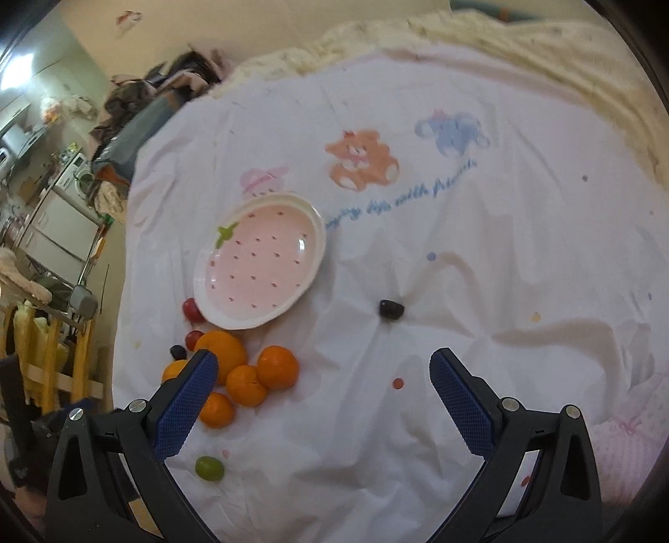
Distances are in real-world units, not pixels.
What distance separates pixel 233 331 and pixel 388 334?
184 mm

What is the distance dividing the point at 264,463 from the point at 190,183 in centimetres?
53.1

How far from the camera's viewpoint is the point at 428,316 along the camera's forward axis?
0.236 metres

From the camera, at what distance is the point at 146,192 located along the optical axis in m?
0.473

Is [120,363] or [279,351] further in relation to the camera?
[120,363]

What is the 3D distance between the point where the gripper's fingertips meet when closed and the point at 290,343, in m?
0.151

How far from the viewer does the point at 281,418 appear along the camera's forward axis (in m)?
0.227

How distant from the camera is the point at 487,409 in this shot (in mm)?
62

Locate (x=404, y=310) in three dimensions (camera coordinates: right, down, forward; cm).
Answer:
(8.0, 3.2, 25.0)

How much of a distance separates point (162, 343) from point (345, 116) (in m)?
0.499

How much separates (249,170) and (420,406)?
45.8 cm

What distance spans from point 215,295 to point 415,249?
26.3cm

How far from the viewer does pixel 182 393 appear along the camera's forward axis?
0.077 meters

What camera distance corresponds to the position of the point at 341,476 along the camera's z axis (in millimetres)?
176

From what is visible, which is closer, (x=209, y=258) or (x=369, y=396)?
(x=369, y=396)

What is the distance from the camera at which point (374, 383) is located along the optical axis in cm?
21.6

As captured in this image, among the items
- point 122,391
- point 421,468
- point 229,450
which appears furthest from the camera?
point 122,391

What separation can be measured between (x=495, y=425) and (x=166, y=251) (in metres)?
0.488

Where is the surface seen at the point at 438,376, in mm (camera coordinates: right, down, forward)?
(50, 43, 100)

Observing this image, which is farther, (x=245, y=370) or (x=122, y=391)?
(x=122, y=391)

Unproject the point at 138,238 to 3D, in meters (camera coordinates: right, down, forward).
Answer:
(-0.370, -0.079, 0.412)

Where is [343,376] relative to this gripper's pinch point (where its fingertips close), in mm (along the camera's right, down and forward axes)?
(16, 57, 101)

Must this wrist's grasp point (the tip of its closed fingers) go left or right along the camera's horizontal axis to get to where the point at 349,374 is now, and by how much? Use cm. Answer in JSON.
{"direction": "right", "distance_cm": 2.2}

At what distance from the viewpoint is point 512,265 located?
0.213m

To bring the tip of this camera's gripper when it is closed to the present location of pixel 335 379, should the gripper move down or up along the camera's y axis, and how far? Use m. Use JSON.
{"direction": "down", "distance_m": 0.060}

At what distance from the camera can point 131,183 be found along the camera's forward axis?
0.471 metres

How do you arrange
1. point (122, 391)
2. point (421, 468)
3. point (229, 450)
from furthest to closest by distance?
point (122, 391) > point (229, 450) > point (421, 468)
